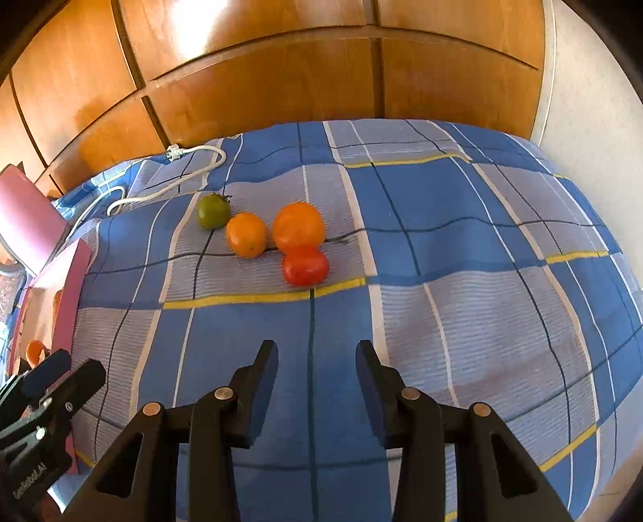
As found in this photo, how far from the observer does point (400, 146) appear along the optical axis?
264 mm

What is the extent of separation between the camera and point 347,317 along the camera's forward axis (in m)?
0.149

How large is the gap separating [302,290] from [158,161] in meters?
0.401

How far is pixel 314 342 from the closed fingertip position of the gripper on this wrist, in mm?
15

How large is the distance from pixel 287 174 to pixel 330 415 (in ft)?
0.748

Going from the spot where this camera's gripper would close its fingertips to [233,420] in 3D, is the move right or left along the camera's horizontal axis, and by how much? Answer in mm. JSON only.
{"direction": "left", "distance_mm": 27}

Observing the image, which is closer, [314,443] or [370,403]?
[370,403]

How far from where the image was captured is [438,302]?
0.479ft

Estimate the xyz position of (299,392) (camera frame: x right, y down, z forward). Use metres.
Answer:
(-0.009, 0.062, 0.126)

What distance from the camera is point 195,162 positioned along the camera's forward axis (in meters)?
0.301

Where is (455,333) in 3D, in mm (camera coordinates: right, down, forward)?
(85, 33, 132)

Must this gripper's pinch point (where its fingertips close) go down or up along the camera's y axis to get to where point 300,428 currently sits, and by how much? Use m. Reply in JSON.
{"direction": "down", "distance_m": 0.042}

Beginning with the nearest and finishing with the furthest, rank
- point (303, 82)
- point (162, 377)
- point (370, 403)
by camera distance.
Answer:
1. point (370, 403)
2. point (162, 377)
3. point (303, 82)

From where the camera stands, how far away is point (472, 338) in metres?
0.128

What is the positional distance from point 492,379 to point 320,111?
0.417 m

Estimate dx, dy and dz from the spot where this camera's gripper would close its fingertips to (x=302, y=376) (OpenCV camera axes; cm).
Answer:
(-0.9, 1.8, 0.3)

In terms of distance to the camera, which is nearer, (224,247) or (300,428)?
(300,428)

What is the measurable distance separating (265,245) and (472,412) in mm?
167

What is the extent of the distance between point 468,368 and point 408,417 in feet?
0.252

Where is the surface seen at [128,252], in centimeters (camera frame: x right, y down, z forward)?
(-21.6, -3.1, 22.5)

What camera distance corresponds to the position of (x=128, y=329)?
166 mm

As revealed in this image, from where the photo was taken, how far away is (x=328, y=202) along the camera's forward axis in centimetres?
21.3

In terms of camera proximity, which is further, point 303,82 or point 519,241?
point 303,82

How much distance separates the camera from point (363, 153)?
0.260 m

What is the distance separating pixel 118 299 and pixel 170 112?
334 millimetres

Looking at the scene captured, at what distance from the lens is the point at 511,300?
0.137 meters

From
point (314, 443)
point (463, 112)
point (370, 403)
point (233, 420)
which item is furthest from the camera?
point (463, 112)
